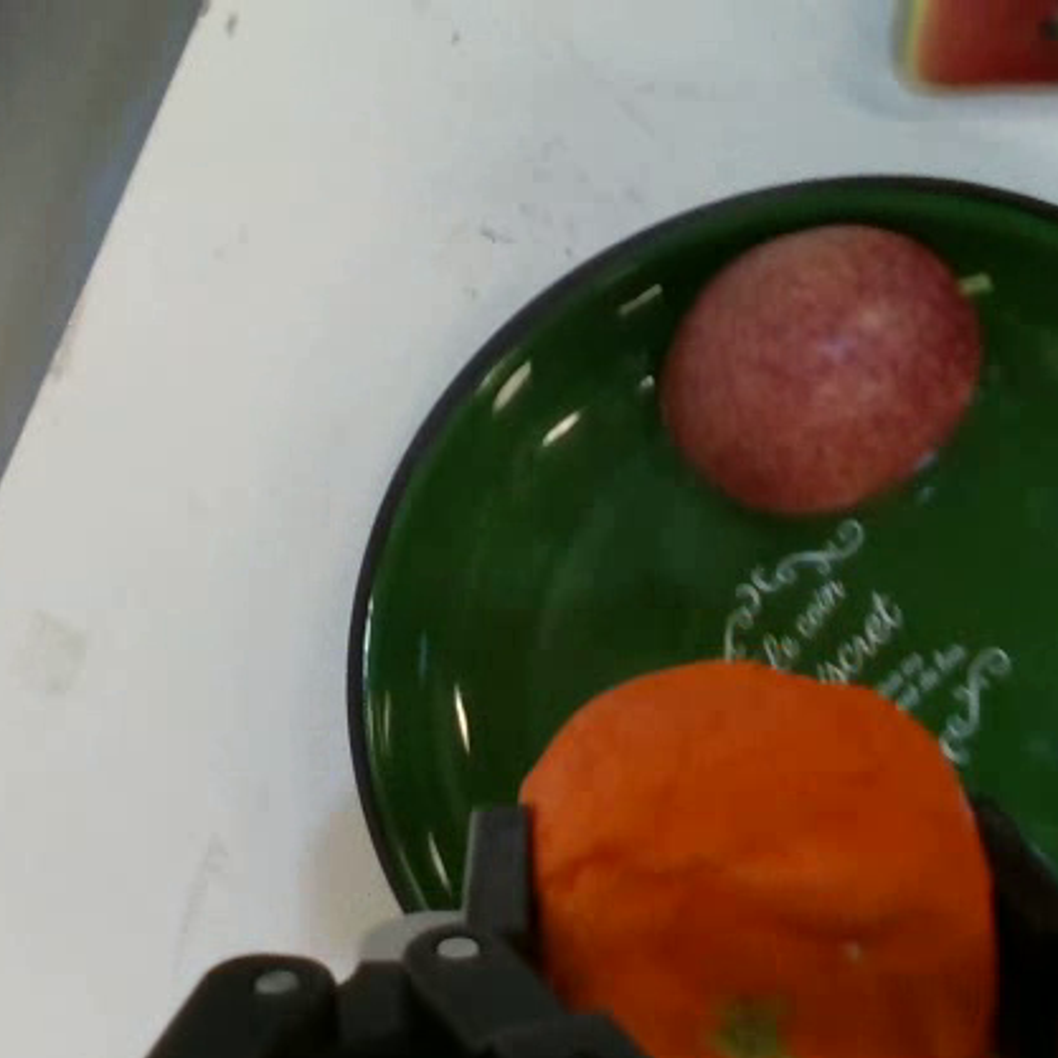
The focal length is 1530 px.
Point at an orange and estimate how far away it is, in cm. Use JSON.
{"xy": [762, 889], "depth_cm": 15.0}
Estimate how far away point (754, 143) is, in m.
0.377
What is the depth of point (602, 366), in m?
0.371
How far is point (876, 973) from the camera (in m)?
0.148
